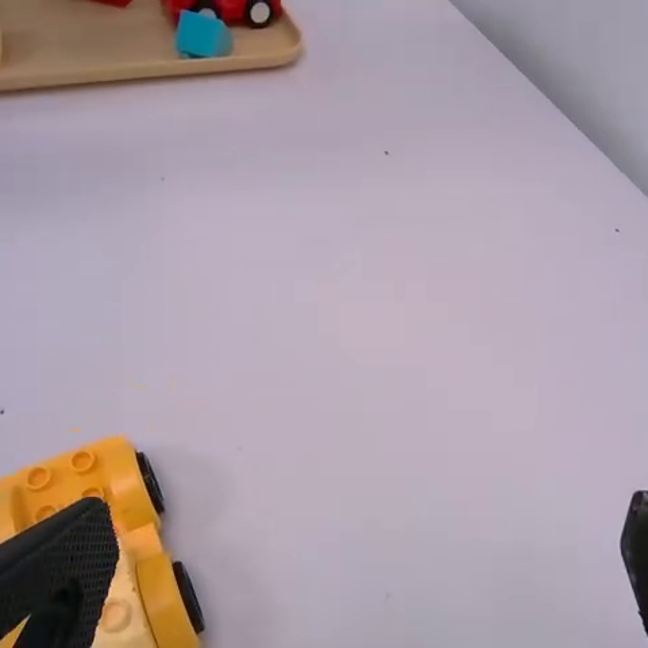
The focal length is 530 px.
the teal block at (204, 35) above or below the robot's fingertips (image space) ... above
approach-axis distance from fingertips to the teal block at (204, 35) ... 38.7 cm
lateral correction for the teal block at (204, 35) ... left
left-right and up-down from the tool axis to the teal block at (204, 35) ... 12.4 cm to the left / 10.0 cm up
